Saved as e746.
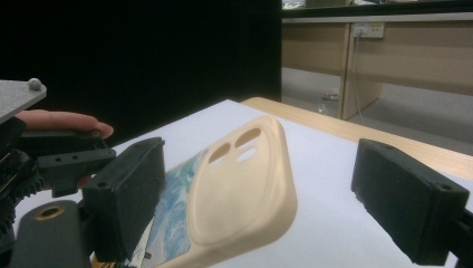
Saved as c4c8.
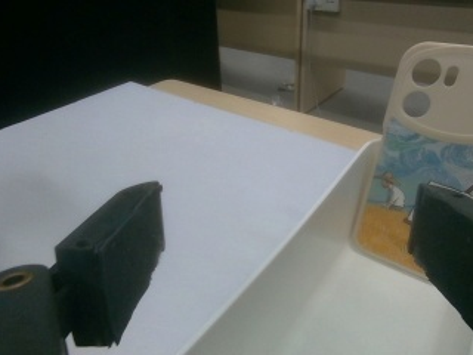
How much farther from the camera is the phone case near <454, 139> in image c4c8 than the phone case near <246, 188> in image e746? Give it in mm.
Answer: 99
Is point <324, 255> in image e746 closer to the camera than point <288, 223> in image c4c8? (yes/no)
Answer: Yes
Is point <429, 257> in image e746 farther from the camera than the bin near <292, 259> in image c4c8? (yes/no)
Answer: No
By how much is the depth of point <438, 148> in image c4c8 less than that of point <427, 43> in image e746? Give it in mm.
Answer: 1050
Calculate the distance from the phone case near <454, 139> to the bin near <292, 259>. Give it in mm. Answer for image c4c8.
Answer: 138
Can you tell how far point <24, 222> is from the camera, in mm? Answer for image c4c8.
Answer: 353
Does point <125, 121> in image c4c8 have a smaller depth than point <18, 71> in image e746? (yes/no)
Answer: Yes
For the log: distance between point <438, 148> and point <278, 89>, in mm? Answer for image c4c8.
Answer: 2166
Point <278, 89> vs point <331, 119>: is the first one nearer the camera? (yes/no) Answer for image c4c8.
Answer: No
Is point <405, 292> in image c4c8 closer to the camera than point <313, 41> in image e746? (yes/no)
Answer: Yes
